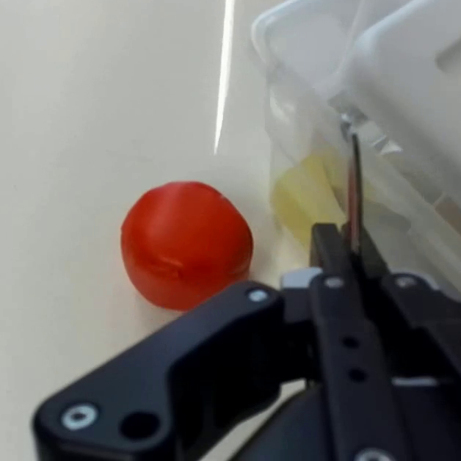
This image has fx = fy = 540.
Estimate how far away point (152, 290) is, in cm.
23.2
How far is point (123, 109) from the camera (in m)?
0.303
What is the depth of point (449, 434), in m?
0.084
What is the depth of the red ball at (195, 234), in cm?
22.6
